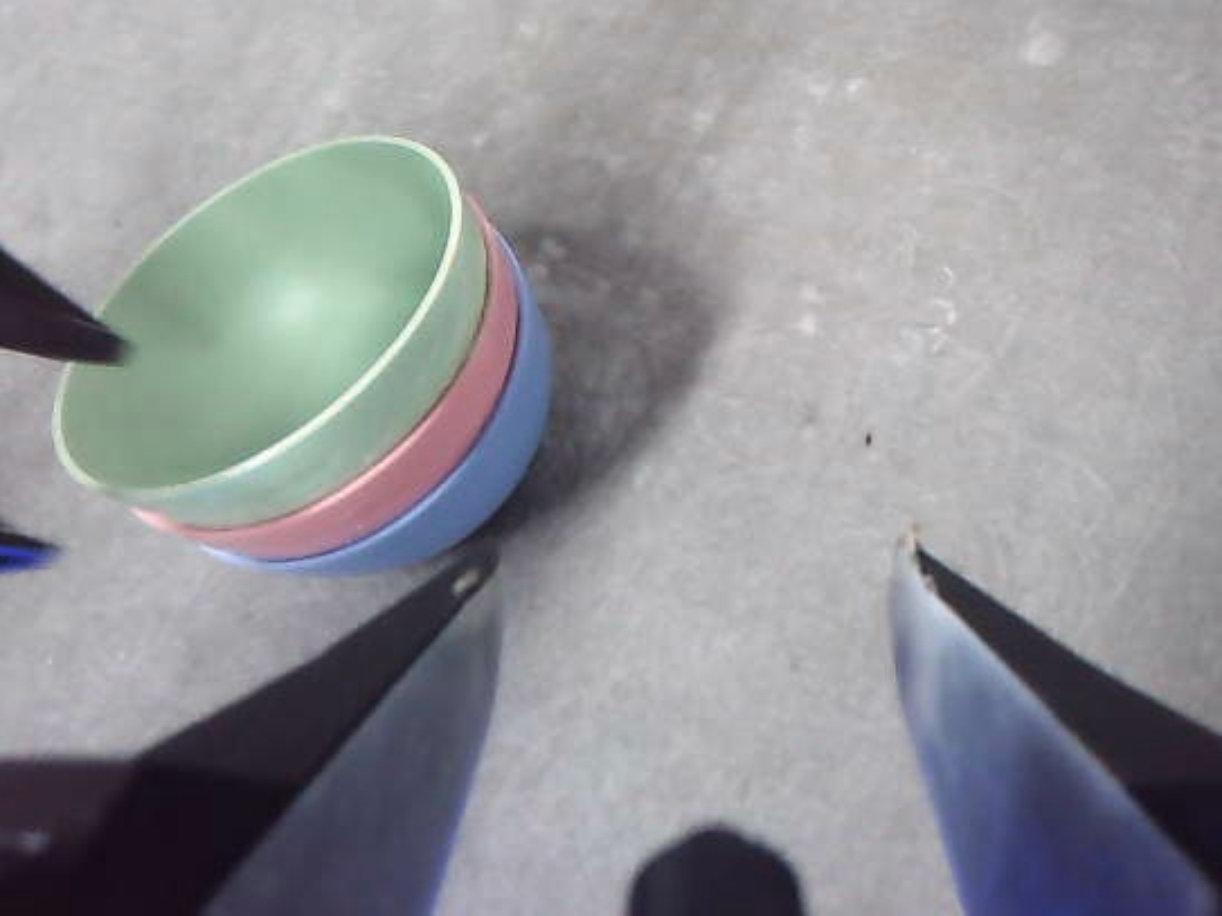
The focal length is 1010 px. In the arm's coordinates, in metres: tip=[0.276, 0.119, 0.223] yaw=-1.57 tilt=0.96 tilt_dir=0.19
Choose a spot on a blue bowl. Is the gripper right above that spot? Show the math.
Blue bowl: pixel (480, 487)
Where the gripper would land: (876, 825)
Error right in the image ≈ -0.118 m
Error up in the image ≈ 0.100 m
Image right, in the arm's axes = (cos(yaw), sin(yaw)) = (cos(-1.57), sin(-1.57)) = (0.001, -1.000)
Image up, in the arm's axes = (-sin(yaw), cos(yaw)) = (1.000, 0.001)
Move = error right · image right + error up · image up = -0.118 · (0.001, -1.000) + 0.100 · (1.000, 0.001) = (0.100, 0.118) m
Goal = tip + move = (0.276, 0.119) + (0.100, 0.118) = (0.376, 0.237) m
Distance to move = √(0.100² + 0.118²) = 0.155 m
Lined up (within 0.02 m)? 0.155 ≥ 0.02, so no
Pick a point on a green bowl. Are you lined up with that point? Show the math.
Green bowl: pixel (300, 320)
Where the gripper would land: (876, 825)
Error right in the image ≈ -0.208 m
Error up in the image ≈ 0.185 m
Image right, in the arm's axes = (cos(yaw), sin(yaw)) = (cos(-1.57), sin(-1.57)) = (0.001, -1.000)
Image up, in the arm's axes = (-sin(yaw), cos(yaw)) = (1.000, 0.001)
Move = error right · image right + error up · image up = -0.208 · (0.001, -1.000) + 0.185 · (1.000, 0.001) = (0.185, 0.208) m
Goal = tip + move = (0.276, 0.119) + (0.185, 0.208) = (0.461, 0.327) m
Distance to move = √(0.185² + 0.208²) = 0.278 m
Lined up (within 0.02 m)? 0.278 ≥ 0.02, so no
